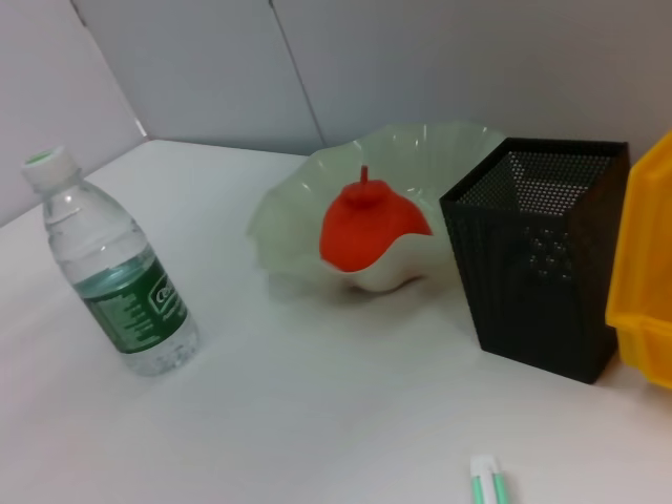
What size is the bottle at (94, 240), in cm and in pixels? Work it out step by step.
Actual size ≈ 17.7 cm
Endpoints: (37, 154), (178, 366)
Apparent size = √((178 - 37)² + (366 - 154)²) = 255 px
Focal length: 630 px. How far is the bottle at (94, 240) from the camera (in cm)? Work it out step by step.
Distance from the camera = focal length · actual size / apparent size = 630 · 17.7 / 255 = 43.7 cm
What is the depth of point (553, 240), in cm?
30.4
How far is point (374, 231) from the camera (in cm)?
45.2
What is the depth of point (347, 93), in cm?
66.9
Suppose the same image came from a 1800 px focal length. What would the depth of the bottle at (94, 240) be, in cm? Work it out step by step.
Distance from the camera = focal length · actual size / apparent size = 1800 · 17.7 / 255 = 124.9 cm
